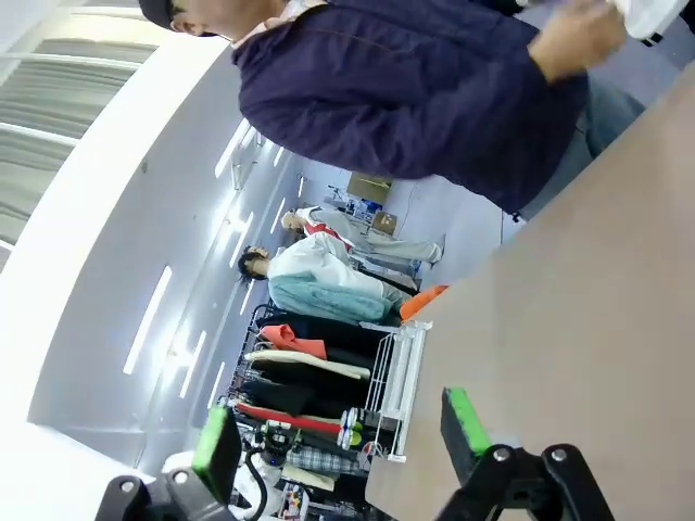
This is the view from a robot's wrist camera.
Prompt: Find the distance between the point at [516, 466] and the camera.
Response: 0.099 m

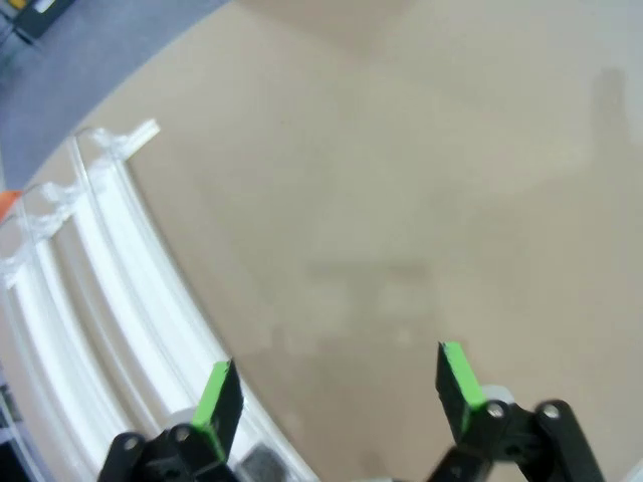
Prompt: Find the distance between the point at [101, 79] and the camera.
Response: 1.036 m

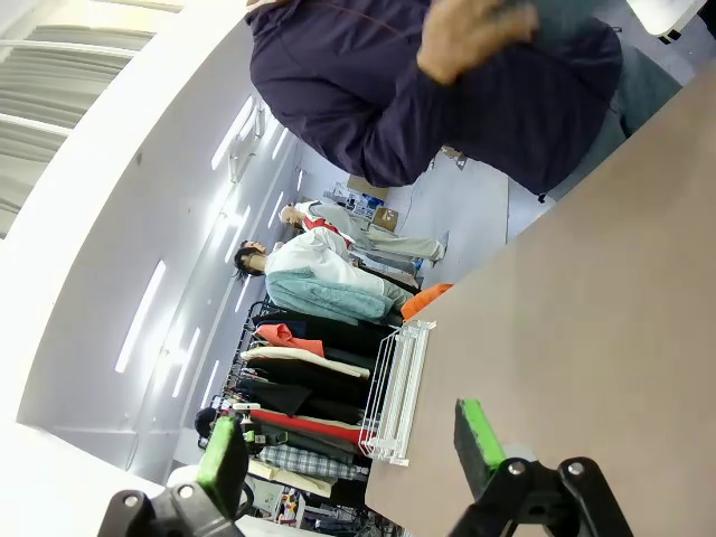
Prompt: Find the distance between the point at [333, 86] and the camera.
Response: 0.580 m

